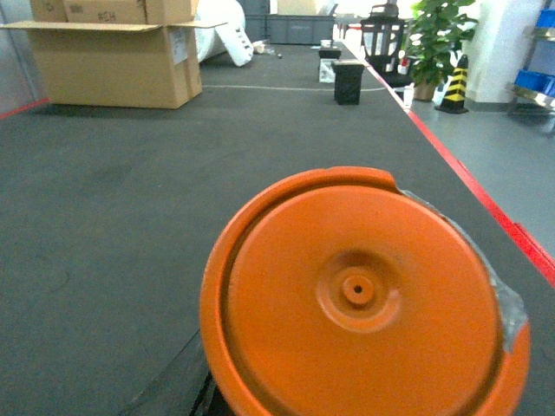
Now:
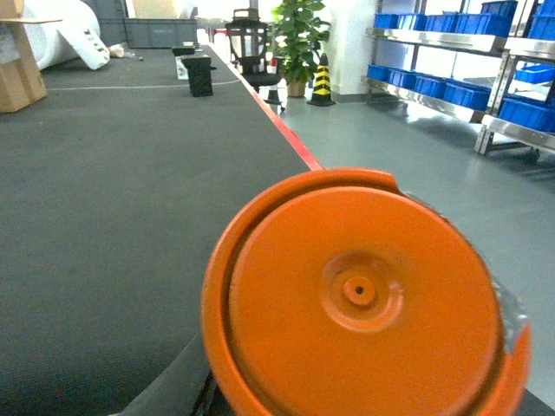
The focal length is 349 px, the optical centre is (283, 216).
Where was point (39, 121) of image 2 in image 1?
[197, 120]
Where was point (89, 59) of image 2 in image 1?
[236, 56]
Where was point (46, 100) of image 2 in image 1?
[200, 97]
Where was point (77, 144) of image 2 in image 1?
[232, 150]
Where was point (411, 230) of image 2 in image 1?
moved
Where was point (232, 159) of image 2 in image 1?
hidden
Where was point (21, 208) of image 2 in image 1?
[189, 221]
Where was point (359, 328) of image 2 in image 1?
moved
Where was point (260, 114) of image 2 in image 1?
[416, 133]
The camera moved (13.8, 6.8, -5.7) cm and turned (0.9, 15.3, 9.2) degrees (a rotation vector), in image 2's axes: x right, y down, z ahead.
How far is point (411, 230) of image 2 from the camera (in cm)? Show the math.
Match in image 1: it moved, so can't triangulate
Estimated depth ≈ 7.3 cm
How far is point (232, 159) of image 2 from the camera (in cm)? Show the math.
Match in image 1: hidden, so can't triangulate
Estimated depth ≈ 78.6 cm
